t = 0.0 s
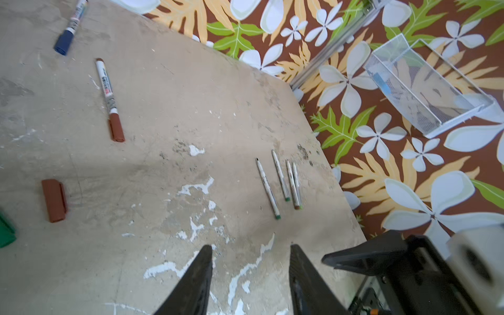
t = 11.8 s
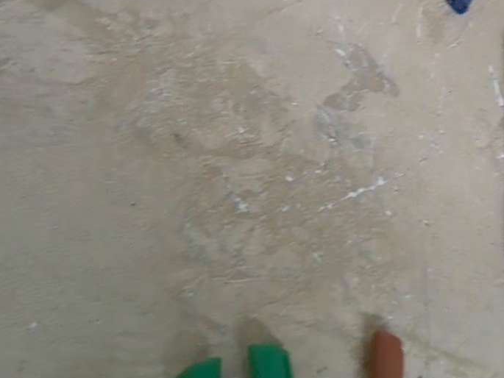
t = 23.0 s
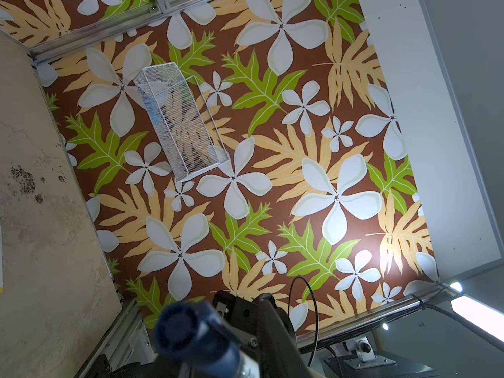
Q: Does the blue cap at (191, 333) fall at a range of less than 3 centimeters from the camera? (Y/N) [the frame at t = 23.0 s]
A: N
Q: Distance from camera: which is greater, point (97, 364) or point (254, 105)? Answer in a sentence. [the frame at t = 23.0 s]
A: Point (254, 105) is the more distant one.
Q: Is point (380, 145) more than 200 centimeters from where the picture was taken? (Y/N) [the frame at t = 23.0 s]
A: N
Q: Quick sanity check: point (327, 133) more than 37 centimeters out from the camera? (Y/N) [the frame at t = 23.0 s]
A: Y
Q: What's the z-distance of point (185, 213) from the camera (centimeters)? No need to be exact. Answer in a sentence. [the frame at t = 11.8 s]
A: It's roughly 20 centimeters from the lens.
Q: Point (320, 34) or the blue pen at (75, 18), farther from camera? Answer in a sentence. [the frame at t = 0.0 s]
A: Point (320, 34) is the more distant one.
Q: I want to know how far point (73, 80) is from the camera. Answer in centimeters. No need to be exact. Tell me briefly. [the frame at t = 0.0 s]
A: Roughly 25 centimeters from the viewpoint.
